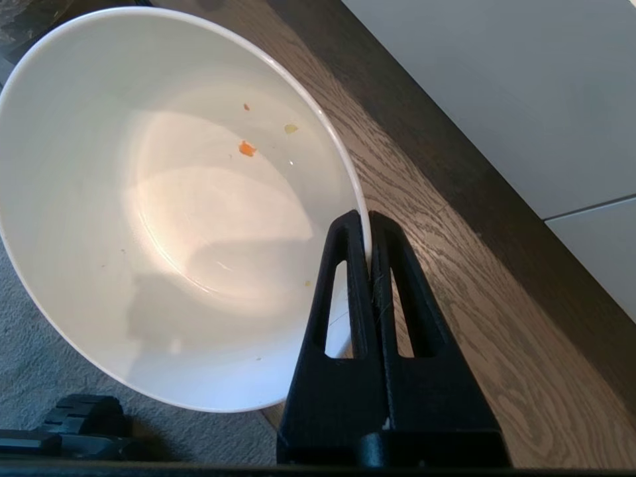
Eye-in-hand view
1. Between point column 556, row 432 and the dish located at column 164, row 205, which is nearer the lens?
The dish located at column 164, row 205
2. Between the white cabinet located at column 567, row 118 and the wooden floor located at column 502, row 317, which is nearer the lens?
The white cabinet
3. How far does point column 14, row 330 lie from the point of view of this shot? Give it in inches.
~25.7 inches
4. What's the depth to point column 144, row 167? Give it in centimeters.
~17.8 centimeters
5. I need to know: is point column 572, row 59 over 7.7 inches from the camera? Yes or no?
Yes
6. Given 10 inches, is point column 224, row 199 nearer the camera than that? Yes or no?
Yes
